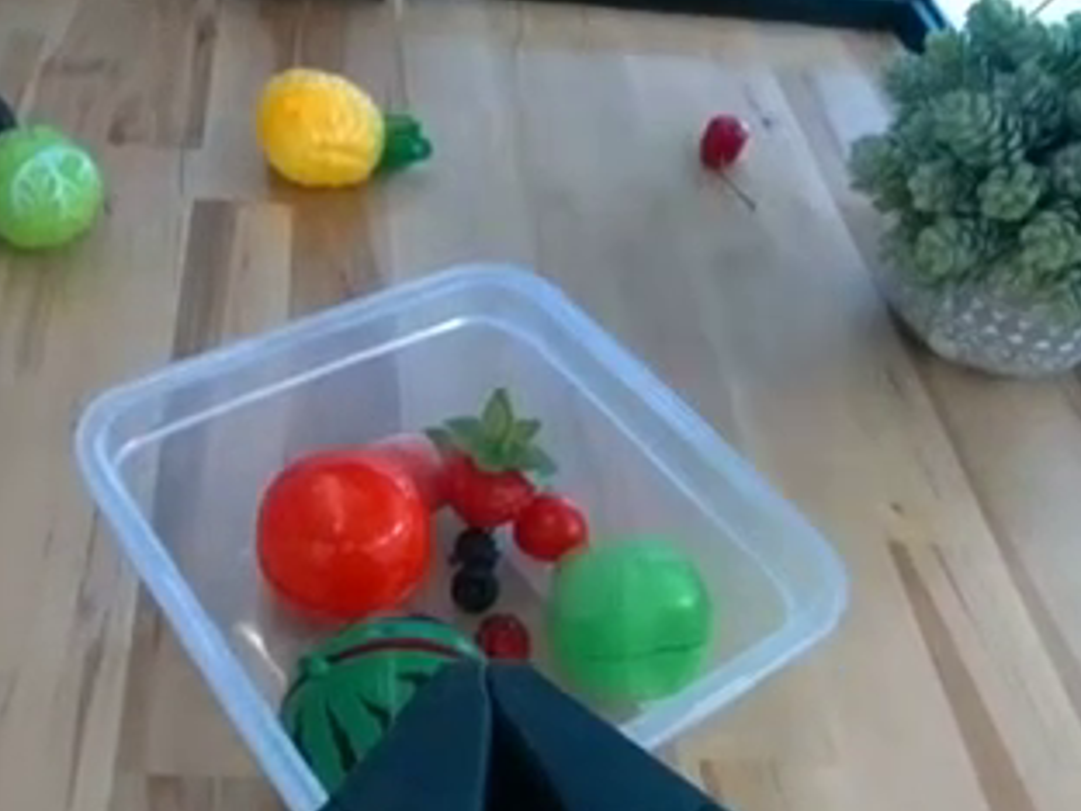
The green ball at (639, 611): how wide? 4.8 centimeters
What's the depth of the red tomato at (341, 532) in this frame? 32.7 centimeters
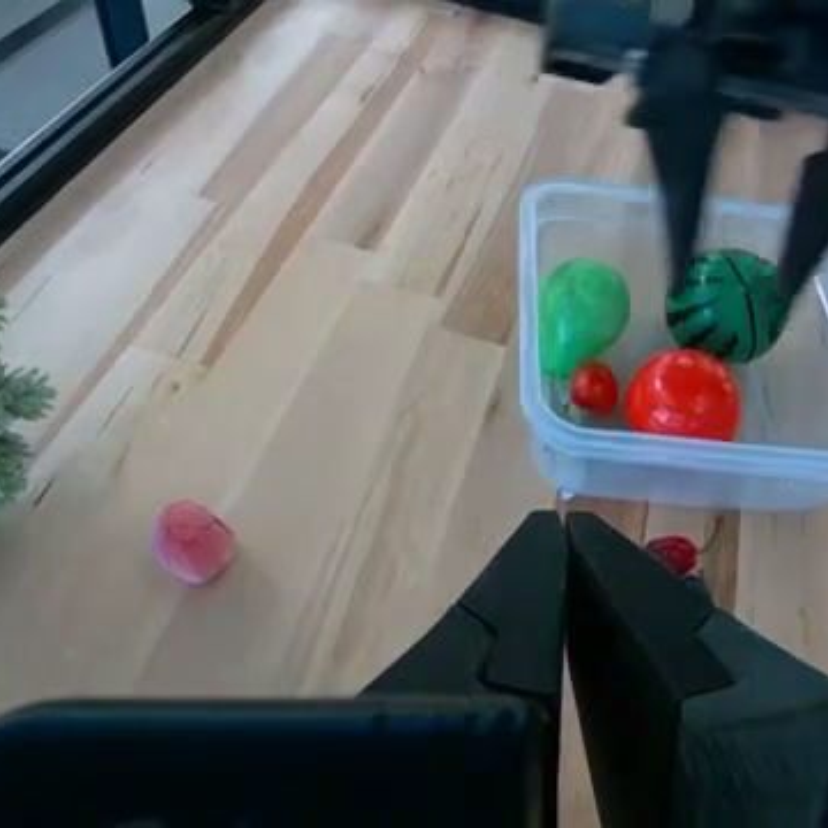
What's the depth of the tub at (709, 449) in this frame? 30.4 centimeters
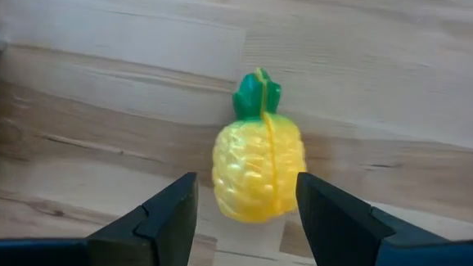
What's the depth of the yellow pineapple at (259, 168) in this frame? 12.1 centimeters
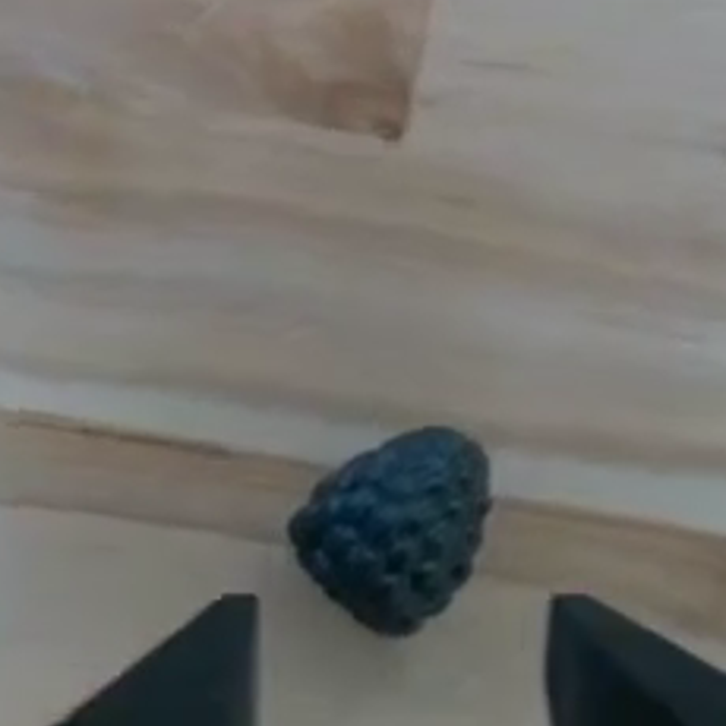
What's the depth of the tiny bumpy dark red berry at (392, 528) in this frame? 12.3 centimeters
